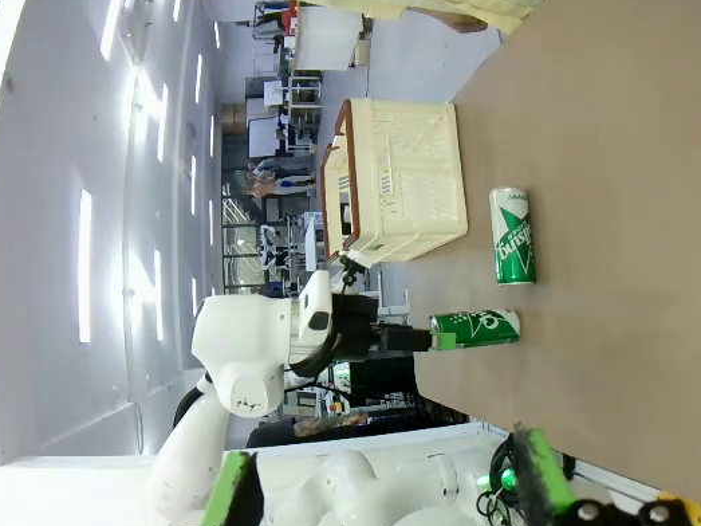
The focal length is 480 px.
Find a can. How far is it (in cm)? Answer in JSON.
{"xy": [508, 201], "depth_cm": 61.7}
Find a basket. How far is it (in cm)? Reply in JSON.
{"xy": [389, 172], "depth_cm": 81.0}
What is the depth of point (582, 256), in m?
0.54
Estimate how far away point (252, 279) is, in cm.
527.3
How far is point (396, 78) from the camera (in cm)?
375.8
